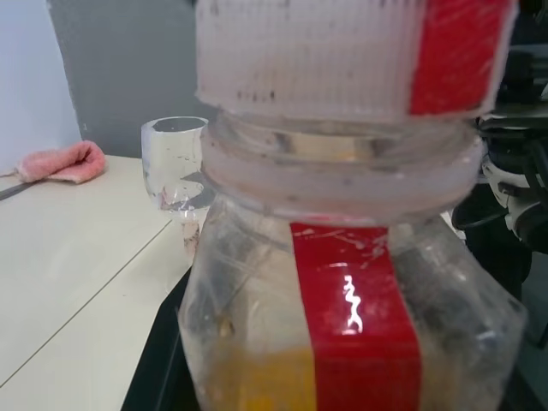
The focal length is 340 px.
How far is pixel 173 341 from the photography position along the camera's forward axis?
0.209 feet

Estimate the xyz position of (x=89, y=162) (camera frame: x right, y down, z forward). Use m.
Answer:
(-0.363, -0.086, 0.658)

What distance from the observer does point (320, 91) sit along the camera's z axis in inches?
3.21

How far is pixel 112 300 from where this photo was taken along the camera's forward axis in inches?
13.73

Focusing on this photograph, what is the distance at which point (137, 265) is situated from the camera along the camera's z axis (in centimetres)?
40.2

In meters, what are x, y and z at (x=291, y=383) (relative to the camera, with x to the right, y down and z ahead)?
(0.003, 0.032, 0.060)

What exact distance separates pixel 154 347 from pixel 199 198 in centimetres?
24.6

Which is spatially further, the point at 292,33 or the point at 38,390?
the point at 38,390

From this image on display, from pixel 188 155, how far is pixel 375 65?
222mm

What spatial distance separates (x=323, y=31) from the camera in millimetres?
76

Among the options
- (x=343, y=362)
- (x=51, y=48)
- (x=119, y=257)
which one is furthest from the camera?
(x=51, y=48)

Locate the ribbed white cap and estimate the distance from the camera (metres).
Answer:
[342, 51], 0.077 metres

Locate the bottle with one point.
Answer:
(342,258)

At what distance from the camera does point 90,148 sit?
2.150ft

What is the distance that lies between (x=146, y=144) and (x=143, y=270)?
0.601 ft

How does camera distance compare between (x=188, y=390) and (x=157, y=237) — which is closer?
(x=188, y=390)

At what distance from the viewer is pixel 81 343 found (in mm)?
301

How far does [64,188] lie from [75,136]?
0.969 ft

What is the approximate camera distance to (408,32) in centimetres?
7.5
